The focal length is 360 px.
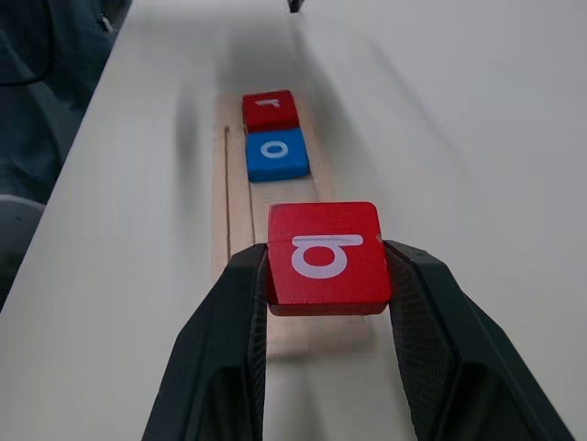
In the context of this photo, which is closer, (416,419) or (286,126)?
(416,419)

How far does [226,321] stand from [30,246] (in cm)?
18.1

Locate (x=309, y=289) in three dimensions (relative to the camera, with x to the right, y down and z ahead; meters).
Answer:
(0.005, 0.017, 0.088)

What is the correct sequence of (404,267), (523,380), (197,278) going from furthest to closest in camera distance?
(197,278)
(404,267)
(523,380)

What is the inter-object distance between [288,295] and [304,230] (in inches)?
0.85

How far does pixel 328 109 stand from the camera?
9.70 inches

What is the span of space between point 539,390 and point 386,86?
0.24 metres

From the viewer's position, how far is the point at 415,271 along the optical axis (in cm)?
7.8

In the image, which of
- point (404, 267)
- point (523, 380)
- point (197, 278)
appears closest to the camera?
point (523, 380)

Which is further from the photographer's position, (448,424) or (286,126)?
(286,126)

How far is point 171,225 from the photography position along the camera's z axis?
197 mm

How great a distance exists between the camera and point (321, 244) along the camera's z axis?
0.10 meters

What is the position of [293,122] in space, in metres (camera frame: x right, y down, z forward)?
(0.003, -0.057, 0.213)

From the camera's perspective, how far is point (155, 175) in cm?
21.9

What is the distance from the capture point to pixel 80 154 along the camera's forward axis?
0.23 metres

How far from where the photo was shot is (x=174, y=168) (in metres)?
0.22

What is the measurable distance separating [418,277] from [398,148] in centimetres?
16.3

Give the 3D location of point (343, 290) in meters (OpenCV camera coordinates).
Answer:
(0.013, 0.017, 0.086)

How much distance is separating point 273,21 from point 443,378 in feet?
1.14

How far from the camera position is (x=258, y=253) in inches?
3.70

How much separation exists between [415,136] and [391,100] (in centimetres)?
4.0

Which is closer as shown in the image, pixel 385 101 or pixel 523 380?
pixel 523 380

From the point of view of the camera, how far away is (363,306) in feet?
0.29
